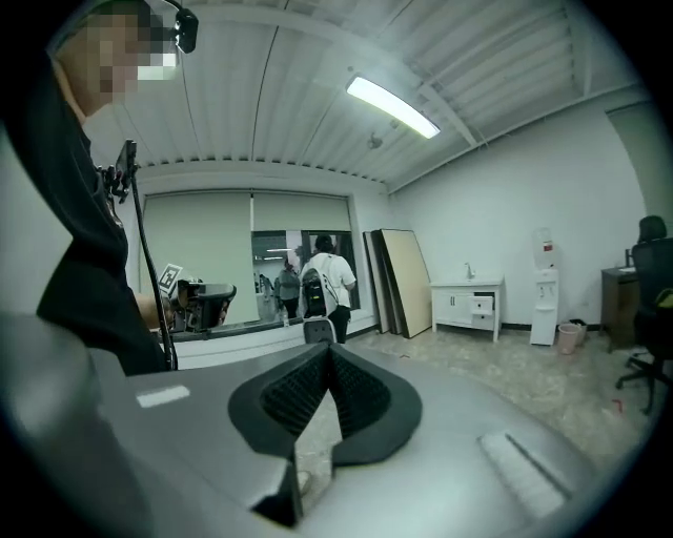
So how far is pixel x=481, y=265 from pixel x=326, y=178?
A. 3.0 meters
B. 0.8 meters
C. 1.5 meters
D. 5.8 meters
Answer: A. 3.0 meters
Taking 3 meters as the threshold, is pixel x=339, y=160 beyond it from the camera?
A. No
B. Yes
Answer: A. No
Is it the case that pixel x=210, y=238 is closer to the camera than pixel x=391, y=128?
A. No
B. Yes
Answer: A. No
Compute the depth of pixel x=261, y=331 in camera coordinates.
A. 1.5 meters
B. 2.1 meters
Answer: B. 2.1 meters
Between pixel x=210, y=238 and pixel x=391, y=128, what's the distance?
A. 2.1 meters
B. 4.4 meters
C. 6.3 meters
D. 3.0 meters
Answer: D. 3.0 meters
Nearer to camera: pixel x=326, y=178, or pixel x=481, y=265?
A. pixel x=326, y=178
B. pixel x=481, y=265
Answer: B. pixel x=481, y=265
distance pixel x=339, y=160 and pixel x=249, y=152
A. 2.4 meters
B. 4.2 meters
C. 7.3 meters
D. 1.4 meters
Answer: D. 1.4 meters
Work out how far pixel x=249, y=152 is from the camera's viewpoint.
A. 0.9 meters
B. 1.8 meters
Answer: B. 1.8 meters
